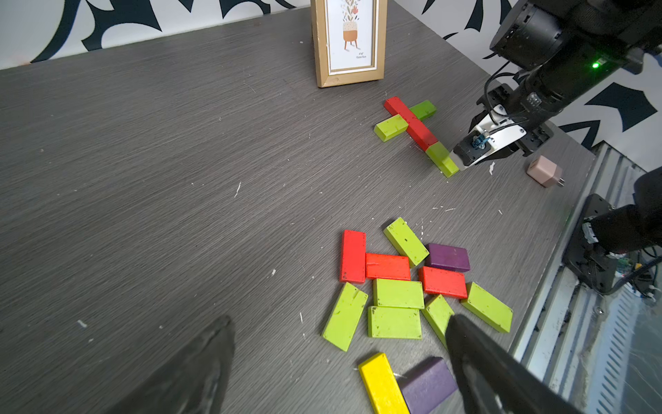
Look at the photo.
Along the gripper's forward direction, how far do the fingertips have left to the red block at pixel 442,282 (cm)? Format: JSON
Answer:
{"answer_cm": 15.4}
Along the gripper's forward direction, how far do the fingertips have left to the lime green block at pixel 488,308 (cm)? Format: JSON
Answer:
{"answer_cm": 13.8}
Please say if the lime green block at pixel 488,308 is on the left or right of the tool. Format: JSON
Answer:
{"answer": "right"}
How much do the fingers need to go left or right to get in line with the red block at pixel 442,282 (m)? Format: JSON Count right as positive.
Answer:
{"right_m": 0.133}
